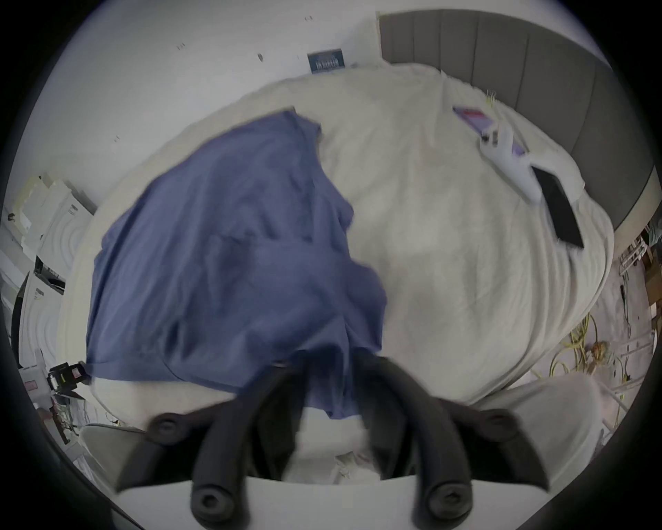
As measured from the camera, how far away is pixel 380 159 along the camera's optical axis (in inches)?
8.65

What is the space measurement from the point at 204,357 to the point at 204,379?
27 mm

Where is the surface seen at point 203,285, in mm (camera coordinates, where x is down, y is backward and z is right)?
(23, -197, -148)

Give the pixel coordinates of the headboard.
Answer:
[519, 72]

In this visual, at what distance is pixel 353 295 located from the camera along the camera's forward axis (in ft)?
0.60

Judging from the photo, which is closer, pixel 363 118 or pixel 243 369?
pixel 243 369

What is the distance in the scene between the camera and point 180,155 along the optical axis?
1.302ft

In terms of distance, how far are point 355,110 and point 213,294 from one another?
37.8cm

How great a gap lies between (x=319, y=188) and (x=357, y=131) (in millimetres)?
140

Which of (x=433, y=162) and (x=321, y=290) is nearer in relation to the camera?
(x=321, y=290)

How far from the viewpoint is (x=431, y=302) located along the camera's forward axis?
14.5 centimetres

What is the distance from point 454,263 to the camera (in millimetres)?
153

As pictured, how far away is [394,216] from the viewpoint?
0.18 m

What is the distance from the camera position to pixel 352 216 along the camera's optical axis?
189 mm

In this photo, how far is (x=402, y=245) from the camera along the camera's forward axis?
0.552ft

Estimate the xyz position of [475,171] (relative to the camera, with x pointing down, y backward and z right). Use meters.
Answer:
(-0.123, -0.191, 0.189)

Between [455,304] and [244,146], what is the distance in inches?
14.22

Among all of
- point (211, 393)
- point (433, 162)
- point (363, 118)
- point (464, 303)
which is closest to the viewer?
point (464, 303)
